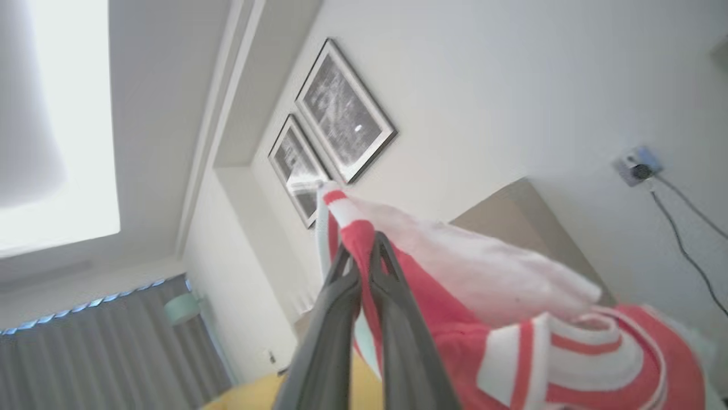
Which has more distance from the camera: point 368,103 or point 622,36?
point 368,103

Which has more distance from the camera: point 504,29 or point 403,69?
point 403,69

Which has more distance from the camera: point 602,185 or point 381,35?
point 381,35

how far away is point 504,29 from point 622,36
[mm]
285

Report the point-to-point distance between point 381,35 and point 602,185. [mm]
890

